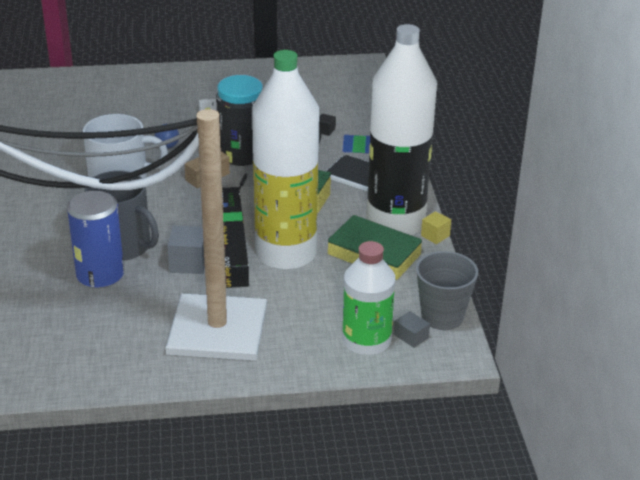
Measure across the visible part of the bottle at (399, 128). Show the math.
Physical size ≈ 8.5 cm
Edges: (371, 126), (432, 131)
Size in the image = sqrt((432 - 371)^2 + (131 - 126)^2) = 61 px
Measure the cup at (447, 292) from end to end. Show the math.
Physical size ≈ 10.3 cm
Edges: (447, 251), (447, 329)
Size in the image = 329 - 251 = 78 px
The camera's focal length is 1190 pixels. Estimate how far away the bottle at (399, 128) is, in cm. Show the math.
Distance from the camera = focal length * physical size / size in the image = 1190 * 8.5 / 61 = 165.8 cm
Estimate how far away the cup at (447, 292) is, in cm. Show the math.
Distance from the camera = focal length * physical size / size in the image = 1190 * 10.3 / 78 = 157.1 cm
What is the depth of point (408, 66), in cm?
159.6
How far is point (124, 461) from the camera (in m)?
2.445
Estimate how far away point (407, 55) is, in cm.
159.4
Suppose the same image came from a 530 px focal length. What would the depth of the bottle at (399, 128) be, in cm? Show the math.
Distance from the camera = focal length * physical size / size in the image = 530 * 8.5 / 61 = 73.9 cm
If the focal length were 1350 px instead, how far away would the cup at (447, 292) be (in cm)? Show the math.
Distance from the camera = focal length * physical size / size in the image = 1350 * 10.3 / 78 = 178.3 cm
